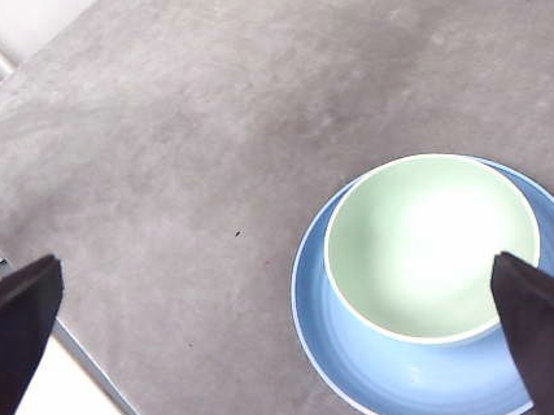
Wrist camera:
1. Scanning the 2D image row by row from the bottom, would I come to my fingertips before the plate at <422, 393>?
no
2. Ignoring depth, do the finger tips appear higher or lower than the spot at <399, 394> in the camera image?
higher
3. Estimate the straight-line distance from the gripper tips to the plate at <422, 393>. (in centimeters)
29.9 cm
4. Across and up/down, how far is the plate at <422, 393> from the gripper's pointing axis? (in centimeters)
right by 9.2 cm and down by 21.8 cm
